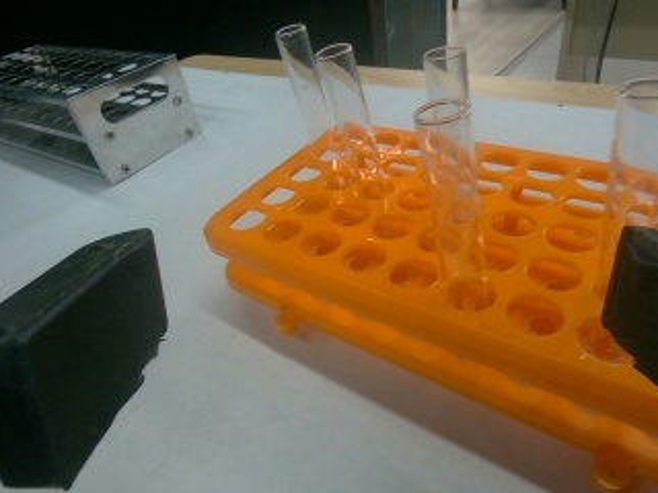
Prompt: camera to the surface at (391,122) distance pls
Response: 38.5 cm

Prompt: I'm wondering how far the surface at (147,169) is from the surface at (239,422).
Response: 27.5 cm

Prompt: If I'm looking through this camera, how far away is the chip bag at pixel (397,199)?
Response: no chip bag in this image

